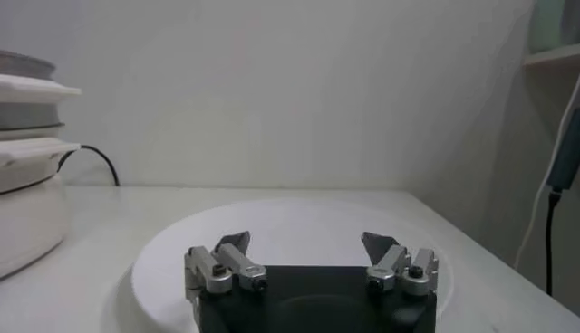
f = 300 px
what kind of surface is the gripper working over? A white tabletop set against a plain pale wall.
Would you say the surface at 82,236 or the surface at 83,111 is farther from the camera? the surface at 83,111
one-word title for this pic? Gripper
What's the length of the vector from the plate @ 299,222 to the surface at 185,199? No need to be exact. 25 cm
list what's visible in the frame A black and silver gripper, a flat white disc, a stacked white and grey item on the left, dark cables and part of a shelf on the right.
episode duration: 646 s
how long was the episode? 646 s
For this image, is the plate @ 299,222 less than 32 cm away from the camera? nope
